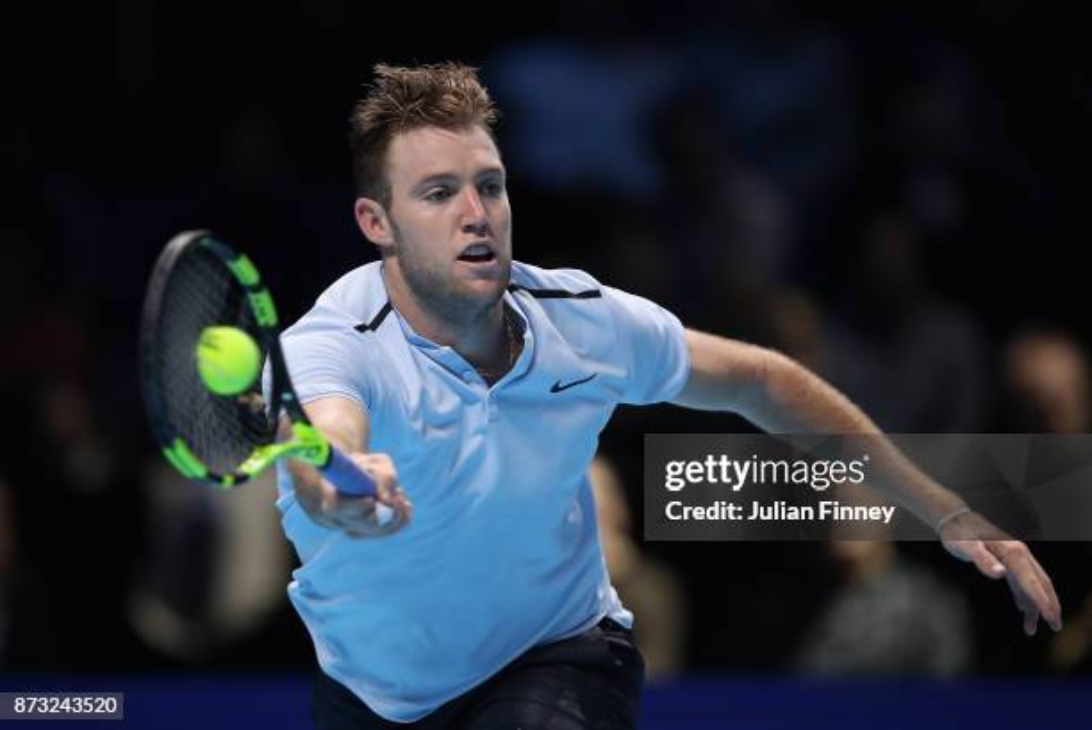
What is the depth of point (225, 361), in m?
8.078
